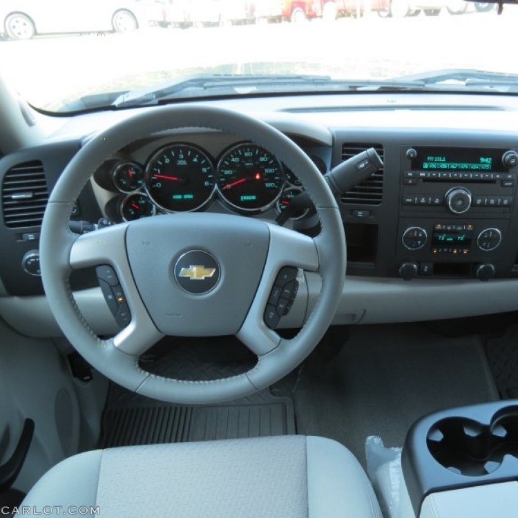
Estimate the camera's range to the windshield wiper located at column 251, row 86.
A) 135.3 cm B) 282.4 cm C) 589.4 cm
A

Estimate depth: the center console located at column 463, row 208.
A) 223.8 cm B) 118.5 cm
B

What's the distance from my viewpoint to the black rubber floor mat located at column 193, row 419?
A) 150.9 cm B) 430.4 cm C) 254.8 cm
A

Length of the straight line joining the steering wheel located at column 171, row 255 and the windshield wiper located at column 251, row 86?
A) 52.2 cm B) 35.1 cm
A

